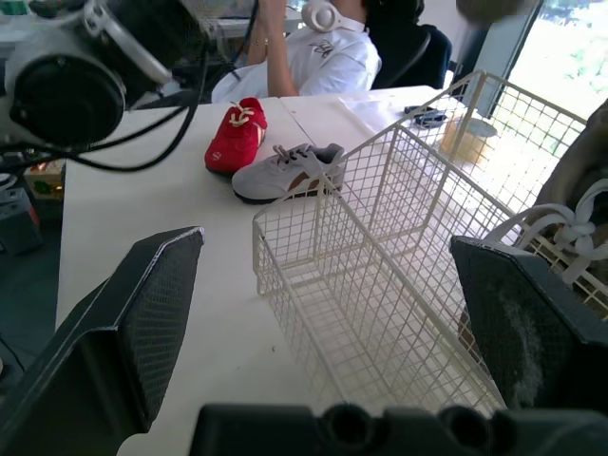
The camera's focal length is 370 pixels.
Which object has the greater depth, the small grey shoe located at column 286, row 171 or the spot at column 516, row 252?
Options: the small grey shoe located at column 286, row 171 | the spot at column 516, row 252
the small grey shoe located at column 286, row 171
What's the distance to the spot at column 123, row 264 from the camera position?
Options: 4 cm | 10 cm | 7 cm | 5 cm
7 cm
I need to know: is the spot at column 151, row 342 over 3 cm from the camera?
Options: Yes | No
Yes
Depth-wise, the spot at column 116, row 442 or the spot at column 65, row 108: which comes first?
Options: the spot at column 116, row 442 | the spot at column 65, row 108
the spot at column 116, row 442
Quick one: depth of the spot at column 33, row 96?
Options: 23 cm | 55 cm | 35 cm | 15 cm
23 cm
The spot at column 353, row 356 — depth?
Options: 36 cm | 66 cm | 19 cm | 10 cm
36 cm
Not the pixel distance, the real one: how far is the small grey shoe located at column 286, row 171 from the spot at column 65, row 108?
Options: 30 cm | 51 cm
30 cm
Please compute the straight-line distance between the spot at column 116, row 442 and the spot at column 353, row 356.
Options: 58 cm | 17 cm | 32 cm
32 cm
